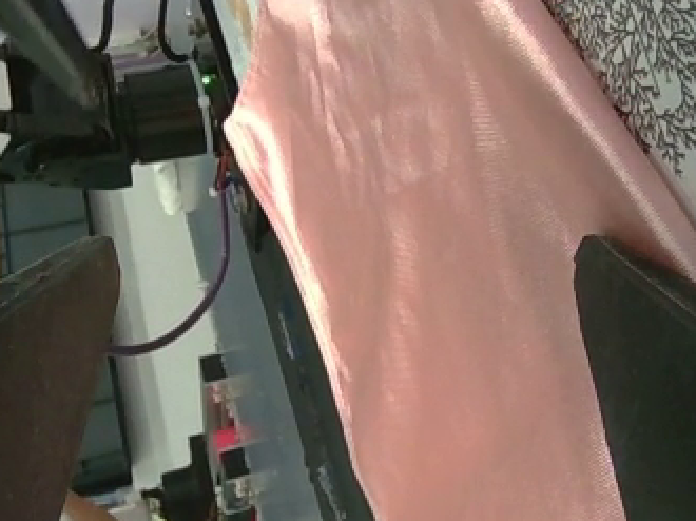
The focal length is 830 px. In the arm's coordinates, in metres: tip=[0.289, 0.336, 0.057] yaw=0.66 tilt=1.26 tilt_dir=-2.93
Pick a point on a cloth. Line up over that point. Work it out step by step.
Cloth: pixel (429, 144)
Going straight down, the gripper lands at: (549, 215)
Error right in the image ≈ -0.055 m
Error up in the image ≈ -0.009 m (measured parallel to the ground, though from here the point appears above the landing spot)
Image right, in the arm's axes = (cos(yaw), sin(yaw)) = (cos(0.66), sin(0.66)) = (0.790, 0.613)
Image up, in the arm's axes = (-sin(yaw), cos(yaw)) = (-0.613, 0.790)
Move = error right · image right + error up · image up = -0.055 · (0.790, 0.613) + (-0.009) · (-0.613, 0.790) = (-0.038, -0.041) m
Target = tip + move = (0.289, 0.336) + (-0.038, -0.041) = (0.251, 0.295) m
Length of the move = √((-0.038)² + (-0.041)²) = 0.056 m
Lined up already (within 0.02 m)? 0.056 ≥ 0.02, so no
